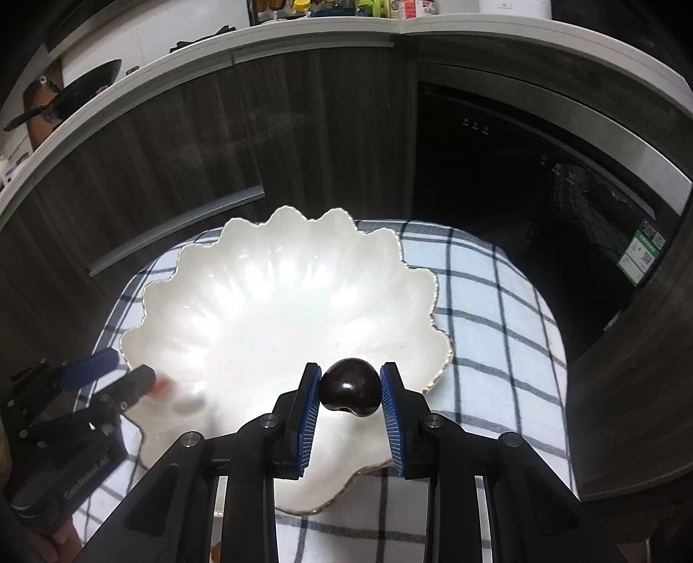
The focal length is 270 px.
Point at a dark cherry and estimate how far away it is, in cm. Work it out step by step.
Position in the image: (350, 386)
Edges: (345, 411), (358, 358)
Size in the image = sqrt((358 - 345)^2 + (411 - 358)^2) = 55 px
Real size ≈ 2.4 cm
Distance from the camera = focal length * real size / size in the image = 270 * 2.4 / 55 = 11.8 cm
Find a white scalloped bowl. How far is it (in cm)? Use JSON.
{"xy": [287, 292], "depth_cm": 28.5}
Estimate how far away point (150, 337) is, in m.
0.210
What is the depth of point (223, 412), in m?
0.203
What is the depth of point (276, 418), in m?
0.073
